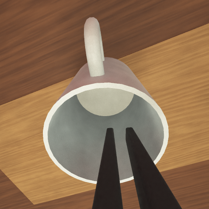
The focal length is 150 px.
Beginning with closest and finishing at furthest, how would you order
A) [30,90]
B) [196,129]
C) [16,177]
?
1. [30,90]
2. [196,129]
3. [16,177]

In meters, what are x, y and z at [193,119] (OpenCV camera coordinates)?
(0.131, 0.022, 0.217)

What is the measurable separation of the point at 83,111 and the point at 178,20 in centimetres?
15.5

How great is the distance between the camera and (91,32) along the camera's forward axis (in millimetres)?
89

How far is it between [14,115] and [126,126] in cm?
16.4

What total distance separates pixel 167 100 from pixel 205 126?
0.076 meters

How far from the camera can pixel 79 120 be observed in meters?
0.172

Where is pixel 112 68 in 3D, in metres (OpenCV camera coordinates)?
(0.007, -0.029, 0.119)

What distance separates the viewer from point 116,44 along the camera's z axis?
17.5cm

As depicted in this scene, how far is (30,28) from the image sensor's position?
0.169m

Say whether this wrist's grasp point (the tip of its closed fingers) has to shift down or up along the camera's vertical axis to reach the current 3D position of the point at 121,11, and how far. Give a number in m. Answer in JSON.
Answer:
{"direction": "up", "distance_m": 0.123}

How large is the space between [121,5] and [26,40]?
11.5 centimetres

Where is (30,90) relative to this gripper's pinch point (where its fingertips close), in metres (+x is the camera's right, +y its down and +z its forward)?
(-0.112, -0.040, 0.093)

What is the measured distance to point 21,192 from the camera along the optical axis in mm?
290

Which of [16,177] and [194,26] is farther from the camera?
[16,177]

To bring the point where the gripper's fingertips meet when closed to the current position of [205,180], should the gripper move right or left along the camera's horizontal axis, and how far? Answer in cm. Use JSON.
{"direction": "right", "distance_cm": 17.8}

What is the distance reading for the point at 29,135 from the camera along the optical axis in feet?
0.753

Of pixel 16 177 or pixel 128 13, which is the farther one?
pixel 16 177

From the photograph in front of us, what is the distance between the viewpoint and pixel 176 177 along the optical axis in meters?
0.272

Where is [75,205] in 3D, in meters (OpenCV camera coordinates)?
(-0.061, 0.210, 0.307)

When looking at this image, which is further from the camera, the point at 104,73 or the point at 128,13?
the point at 128,13

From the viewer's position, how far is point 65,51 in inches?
7.04

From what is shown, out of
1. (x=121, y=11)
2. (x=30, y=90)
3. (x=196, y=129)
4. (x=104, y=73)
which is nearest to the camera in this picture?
(x=104, y=73)

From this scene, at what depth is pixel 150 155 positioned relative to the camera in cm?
11.3

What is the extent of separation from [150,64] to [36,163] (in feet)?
0.796

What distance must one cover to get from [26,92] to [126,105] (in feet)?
0.455

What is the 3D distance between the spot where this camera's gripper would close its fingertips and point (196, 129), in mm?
176
